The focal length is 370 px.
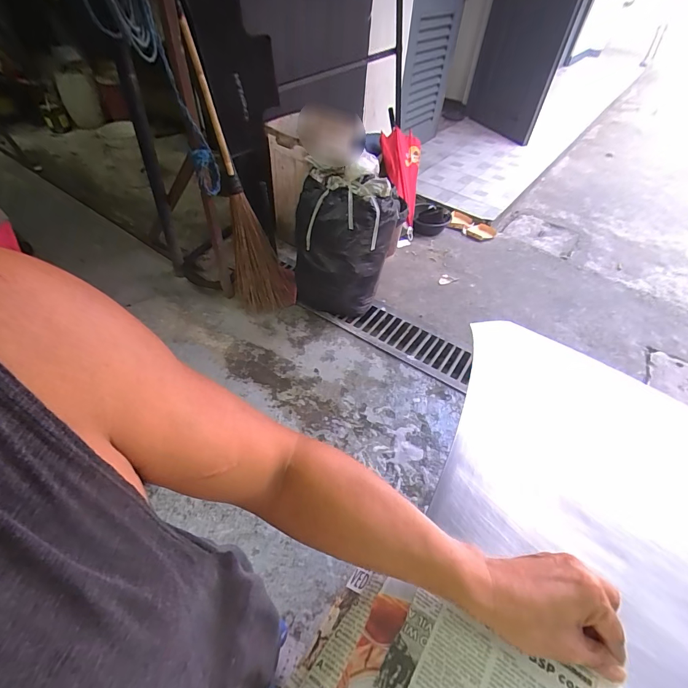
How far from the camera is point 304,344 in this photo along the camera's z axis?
1.81 meters

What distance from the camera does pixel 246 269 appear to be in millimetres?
1922

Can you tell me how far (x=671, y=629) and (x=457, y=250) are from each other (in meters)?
2.28

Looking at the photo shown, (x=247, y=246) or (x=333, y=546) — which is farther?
(x=247, y=246)

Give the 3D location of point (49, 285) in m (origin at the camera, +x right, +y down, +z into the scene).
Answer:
(-0.145, -0.029, 0.183)

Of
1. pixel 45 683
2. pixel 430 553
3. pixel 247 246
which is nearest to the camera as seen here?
pixel 45 683

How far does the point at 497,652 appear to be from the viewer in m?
0.32

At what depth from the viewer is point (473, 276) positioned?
2.27 meters

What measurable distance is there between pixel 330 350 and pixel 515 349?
3.985ft

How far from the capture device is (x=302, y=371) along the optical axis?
5.612ft

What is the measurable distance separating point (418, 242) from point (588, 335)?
114.5 centimetres

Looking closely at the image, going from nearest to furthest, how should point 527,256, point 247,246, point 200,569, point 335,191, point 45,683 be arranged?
point 45,683, point 200,569, point 335,191, point 247,246, point 527,256

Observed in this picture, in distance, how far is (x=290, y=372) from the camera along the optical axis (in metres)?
1.71

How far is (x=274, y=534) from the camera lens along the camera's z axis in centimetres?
126.9

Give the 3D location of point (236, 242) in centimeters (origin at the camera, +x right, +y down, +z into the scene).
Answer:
(-54.4, -51.6, 188.3)

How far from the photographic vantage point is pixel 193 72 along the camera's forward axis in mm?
1550

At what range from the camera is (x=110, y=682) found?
175 mm

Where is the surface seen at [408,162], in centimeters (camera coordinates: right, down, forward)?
(43.0, -120.5, 246.4)

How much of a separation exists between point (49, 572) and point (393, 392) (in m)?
1.54

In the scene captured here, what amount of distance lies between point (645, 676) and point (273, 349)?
1.59m

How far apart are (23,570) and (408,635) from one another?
31.7 centimetres

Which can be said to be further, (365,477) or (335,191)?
(335,191)

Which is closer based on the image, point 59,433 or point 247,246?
point 59,433
